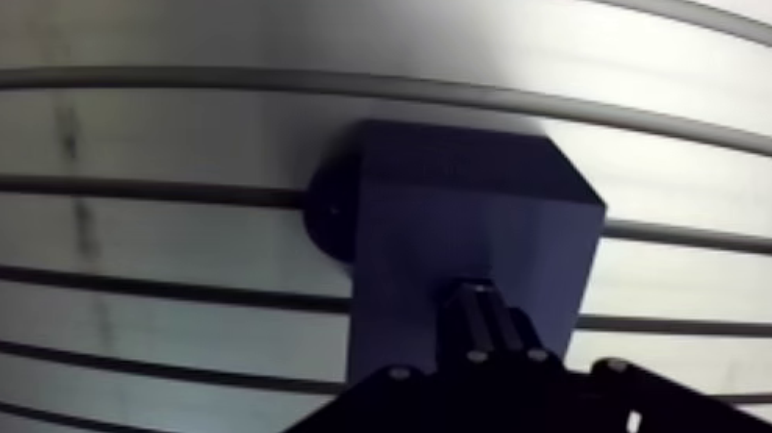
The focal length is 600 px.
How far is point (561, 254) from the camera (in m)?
0.178
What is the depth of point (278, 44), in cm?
21.6
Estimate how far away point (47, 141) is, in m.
0.234
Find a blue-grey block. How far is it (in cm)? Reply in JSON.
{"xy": [480, 207], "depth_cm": 17.1}
